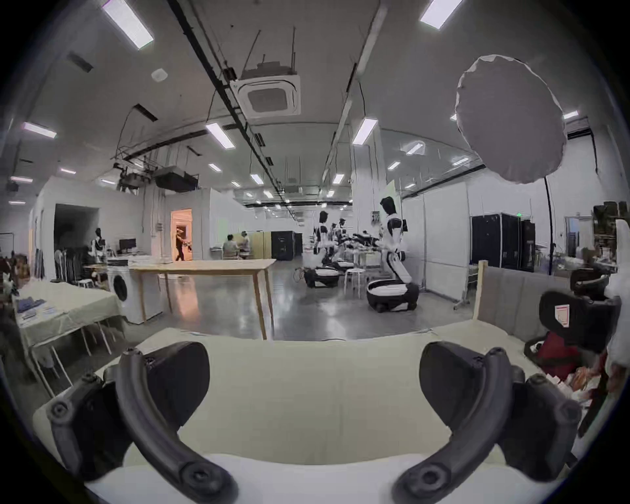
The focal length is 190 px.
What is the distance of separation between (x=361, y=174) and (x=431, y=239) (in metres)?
3.721

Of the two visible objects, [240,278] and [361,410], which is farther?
[240,278]

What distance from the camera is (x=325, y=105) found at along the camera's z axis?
14.859ft

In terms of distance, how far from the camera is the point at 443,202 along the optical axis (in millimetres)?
2447

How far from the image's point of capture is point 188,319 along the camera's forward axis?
6.859 ft

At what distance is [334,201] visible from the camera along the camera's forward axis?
8622 millimetres

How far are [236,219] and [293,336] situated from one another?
745.3cm

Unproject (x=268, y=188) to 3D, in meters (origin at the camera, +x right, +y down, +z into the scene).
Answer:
(-2.196, -3.012, 8.277)

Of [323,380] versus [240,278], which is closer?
[323,380]

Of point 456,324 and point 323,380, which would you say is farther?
point 456,324

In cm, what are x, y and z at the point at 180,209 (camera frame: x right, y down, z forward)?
(-539.8, -172.1, 607.9)

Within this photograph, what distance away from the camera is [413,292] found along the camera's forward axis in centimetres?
221.4

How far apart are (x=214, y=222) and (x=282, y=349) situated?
22.723 feet

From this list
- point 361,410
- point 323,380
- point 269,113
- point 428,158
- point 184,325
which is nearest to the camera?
point 361,410

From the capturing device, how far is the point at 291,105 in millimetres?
2490

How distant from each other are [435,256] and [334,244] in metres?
1.905

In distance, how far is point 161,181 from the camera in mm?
4710

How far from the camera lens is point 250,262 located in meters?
2.054

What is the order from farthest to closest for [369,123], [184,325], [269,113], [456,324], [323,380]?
[369,123] → [269,113] → [184,325] → [456,324] → [323,380]

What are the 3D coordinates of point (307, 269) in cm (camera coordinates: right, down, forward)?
(-16.3, 34.2, 378.5)

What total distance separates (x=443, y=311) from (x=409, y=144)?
7.155 meters

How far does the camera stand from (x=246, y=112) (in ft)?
8.319

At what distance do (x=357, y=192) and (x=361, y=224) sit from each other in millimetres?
1044
